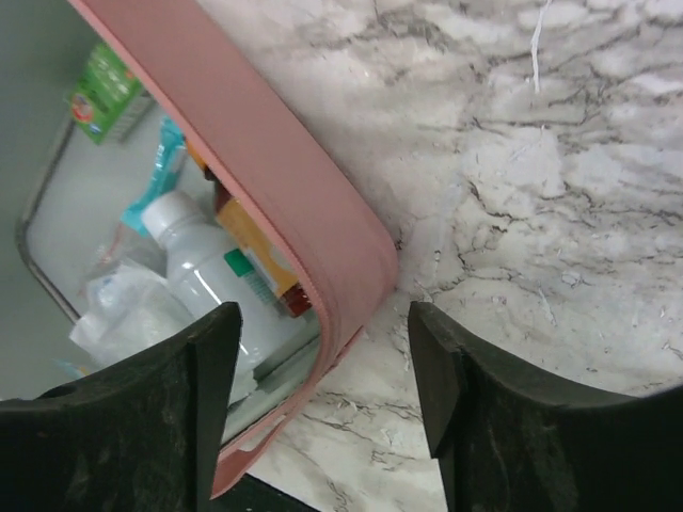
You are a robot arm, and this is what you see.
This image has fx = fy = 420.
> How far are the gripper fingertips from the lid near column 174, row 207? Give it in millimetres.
about 114 mm
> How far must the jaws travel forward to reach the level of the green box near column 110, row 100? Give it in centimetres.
about 12.8 cm
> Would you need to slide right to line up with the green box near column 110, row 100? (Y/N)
N
